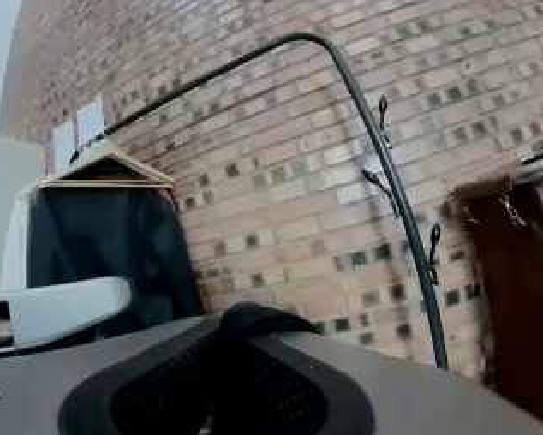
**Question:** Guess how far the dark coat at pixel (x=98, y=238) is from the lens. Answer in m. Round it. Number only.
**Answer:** 0.65

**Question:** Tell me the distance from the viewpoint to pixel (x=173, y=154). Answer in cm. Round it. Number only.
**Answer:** 90

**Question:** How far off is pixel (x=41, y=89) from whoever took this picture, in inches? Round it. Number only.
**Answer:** 47

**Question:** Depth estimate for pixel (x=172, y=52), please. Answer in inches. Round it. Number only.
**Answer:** 36

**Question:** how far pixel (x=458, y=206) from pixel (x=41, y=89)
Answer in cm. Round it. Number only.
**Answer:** 228

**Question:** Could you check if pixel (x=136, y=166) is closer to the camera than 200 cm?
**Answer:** yes

